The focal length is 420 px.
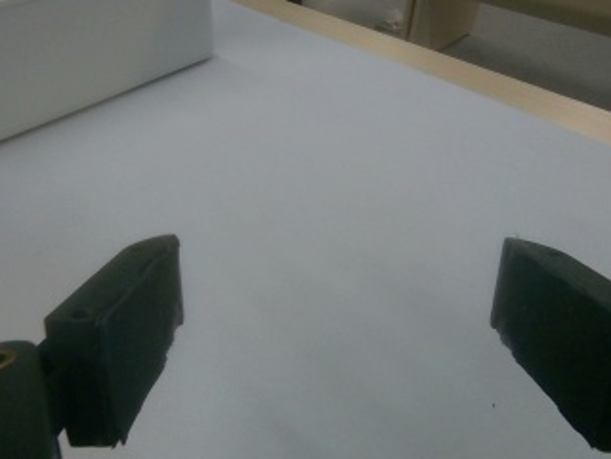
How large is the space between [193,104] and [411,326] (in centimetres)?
26.2

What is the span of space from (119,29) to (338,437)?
1.107 feet

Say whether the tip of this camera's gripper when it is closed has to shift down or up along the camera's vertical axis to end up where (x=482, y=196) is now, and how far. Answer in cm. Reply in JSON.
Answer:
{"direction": "up", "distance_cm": 2.9}

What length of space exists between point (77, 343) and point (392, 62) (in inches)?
16.10

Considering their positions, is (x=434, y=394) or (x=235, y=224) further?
(x=235, y=224)

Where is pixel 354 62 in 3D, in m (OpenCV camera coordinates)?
(0.048, -0.165, 0.410)

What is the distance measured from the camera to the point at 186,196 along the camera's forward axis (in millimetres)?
281

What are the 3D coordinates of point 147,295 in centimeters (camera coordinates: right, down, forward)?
(-3.0, 1.3, 7.8)

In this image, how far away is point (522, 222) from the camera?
26.1cm

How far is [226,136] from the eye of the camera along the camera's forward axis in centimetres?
32.6

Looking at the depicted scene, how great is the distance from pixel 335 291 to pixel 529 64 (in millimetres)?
2109

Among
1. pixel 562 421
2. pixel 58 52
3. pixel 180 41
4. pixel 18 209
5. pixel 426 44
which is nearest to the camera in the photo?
pixel 562 421

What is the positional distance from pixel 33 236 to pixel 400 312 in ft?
0.745

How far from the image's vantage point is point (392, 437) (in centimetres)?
17.9

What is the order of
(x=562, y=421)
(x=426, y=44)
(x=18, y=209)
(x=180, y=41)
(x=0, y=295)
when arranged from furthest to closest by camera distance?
(x=426, y=44), (x=180, y=41), (x=18, y=209), (x=0, y=295), (x=562, y=421)

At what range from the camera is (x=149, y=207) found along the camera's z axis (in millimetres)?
274

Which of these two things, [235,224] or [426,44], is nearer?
[235,224]

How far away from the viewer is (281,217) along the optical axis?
0.879 feet

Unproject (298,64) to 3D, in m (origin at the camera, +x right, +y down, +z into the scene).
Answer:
(-0.007, -0.163, 0.408)

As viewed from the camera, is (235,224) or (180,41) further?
(180,41)

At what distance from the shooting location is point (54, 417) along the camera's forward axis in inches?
2.45

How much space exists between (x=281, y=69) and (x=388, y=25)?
62.49 inches

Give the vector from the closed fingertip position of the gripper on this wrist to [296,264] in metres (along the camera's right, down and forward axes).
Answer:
(-0.012, 0.014, 0.129)

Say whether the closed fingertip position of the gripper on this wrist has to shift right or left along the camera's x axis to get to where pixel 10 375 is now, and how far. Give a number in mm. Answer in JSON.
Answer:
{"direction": "left", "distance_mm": 49}

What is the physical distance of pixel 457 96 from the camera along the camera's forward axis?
366 mm

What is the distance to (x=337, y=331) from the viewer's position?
21.3cm

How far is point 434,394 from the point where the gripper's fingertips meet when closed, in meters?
0.116
